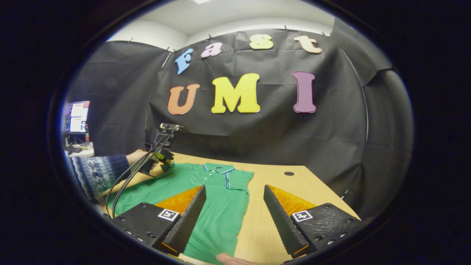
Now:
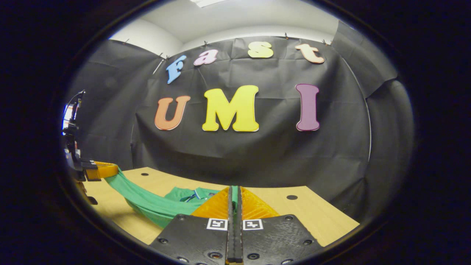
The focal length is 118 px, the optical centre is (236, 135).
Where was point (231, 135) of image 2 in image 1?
[236, 116]
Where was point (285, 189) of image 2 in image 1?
[284, 166]
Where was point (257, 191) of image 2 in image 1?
[259, 166]
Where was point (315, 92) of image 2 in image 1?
[311, 78]
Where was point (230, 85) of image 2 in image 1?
[234, 74]
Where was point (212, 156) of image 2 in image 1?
[219, 135]
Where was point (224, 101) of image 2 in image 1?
[230, 88]
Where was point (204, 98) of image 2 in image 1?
[212, 85]
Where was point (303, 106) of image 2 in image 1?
[299, 90]
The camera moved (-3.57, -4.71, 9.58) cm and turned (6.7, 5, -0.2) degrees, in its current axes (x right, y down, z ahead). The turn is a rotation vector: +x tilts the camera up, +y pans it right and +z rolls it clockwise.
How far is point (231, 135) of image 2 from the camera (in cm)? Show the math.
Match in image 1: (236, 116)
Lens distortion: small
Corrected for the turn = (236, 116) rotated by (-6.7, -5, 0.2) degrees = (226, 130)
Disparity in x = 226 − 231 = -5 px, too small to triangulate
Estimated depth ≈ 64.6 cm
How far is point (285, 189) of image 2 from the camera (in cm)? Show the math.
Match in image 1: (284, 166)
Lens distortion: too large to triangulate
Estimated depth ≈ 53.4 cm
